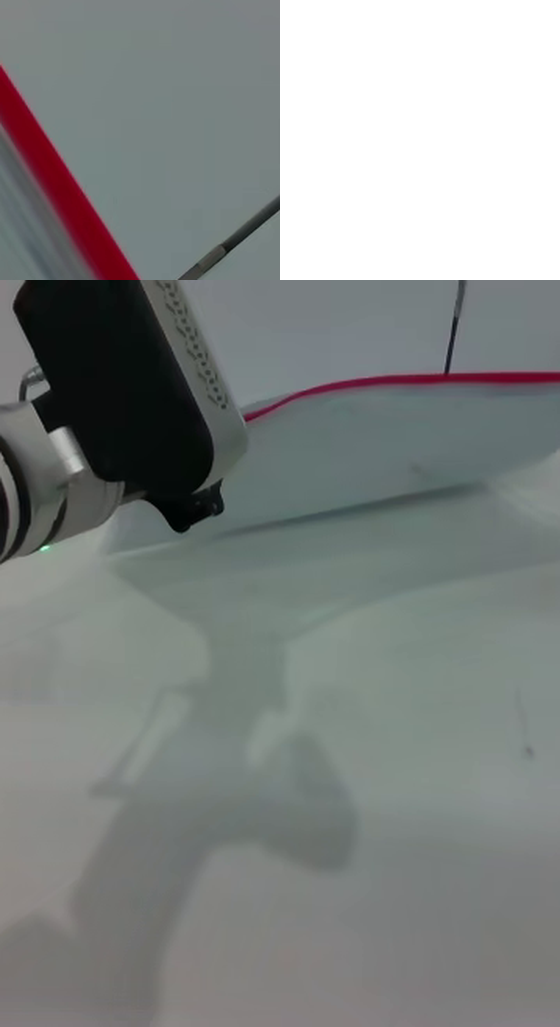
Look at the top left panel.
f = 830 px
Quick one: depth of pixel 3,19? 35.6 cm
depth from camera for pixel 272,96 30.8 cm
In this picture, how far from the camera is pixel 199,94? 31.8 cm
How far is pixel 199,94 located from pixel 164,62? 1.9 cm
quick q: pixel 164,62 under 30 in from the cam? yes
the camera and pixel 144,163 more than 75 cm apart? no
